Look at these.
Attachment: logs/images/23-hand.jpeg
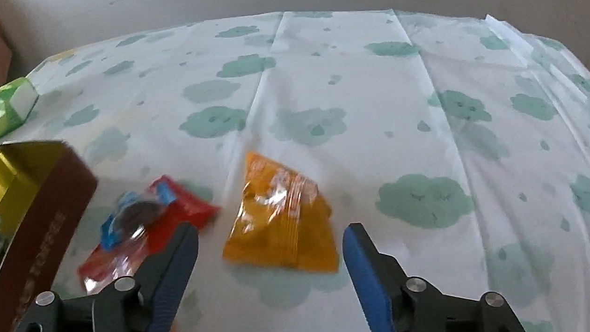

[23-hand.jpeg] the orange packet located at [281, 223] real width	5.5 cm.
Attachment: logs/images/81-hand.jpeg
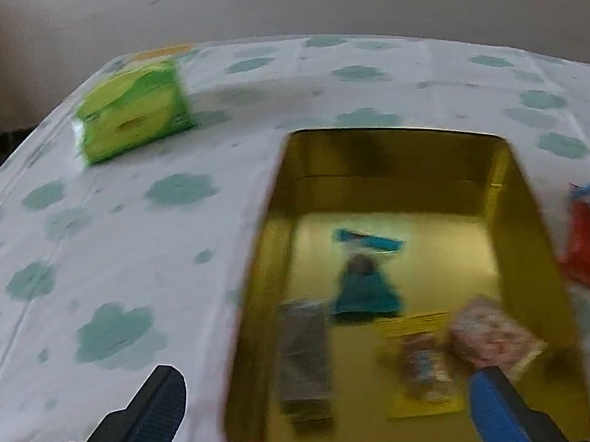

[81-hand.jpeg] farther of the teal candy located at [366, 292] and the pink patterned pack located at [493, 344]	The teal candy.
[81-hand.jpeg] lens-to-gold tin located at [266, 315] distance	23.4 cm.
